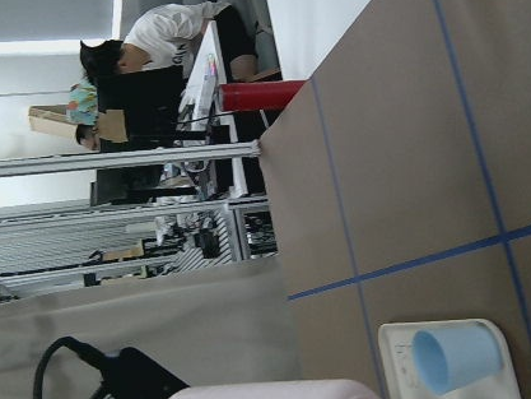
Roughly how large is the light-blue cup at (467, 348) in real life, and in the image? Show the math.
Actual span ≈ 10.0 cm
Endpoints: (417, 367), (496, 338)
Span in pixels = sqrt((496 - 417)^2 + (367 - 338)^2) = 84 px
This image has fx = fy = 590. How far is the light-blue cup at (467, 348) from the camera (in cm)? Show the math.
Distance from the camera = focal length * actual span / span in pixels = 590 * 10.0 / 84 = 70.2 cm
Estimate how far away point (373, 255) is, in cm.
97.9
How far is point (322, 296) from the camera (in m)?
1.205
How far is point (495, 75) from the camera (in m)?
0.662
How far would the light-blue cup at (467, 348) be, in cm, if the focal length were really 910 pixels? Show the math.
Distance from the camera = focal length * actual span / span in pixels = 910 * 10.0 / 84 = 108.3 cm
